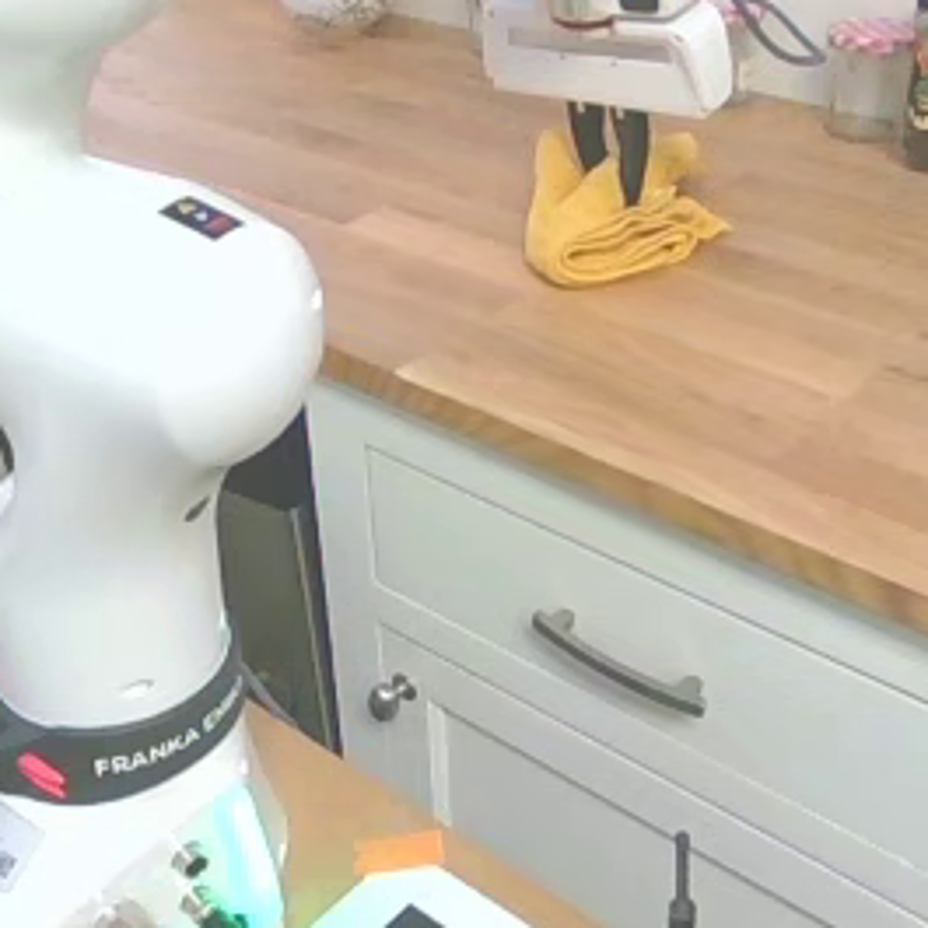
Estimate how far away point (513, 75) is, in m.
1.044
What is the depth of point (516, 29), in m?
1.020
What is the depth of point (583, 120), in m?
1.038
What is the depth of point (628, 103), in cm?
99.3
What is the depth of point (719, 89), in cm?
94.9
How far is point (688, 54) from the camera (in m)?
0.929
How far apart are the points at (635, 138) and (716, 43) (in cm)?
10.9
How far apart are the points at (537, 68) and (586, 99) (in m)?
0.046
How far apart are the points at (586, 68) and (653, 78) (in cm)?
5.7
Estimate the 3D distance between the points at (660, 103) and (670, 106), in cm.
0.9
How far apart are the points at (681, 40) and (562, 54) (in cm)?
11.1
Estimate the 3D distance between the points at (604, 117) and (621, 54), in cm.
6.7
